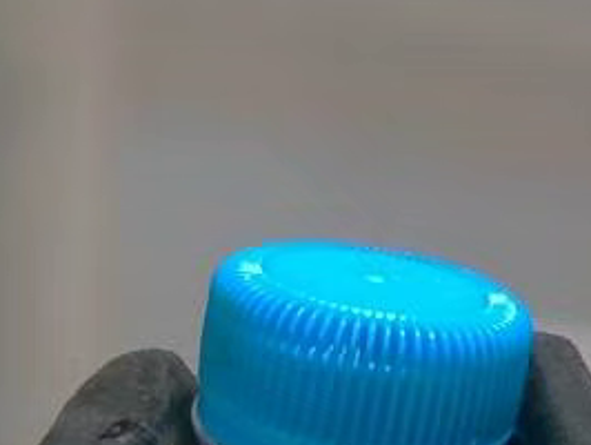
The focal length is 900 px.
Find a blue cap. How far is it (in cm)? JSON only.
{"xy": [367, 374], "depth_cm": 7.2}
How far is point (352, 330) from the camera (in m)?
0.072
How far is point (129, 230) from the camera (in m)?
0.243
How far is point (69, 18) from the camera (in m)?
0.191
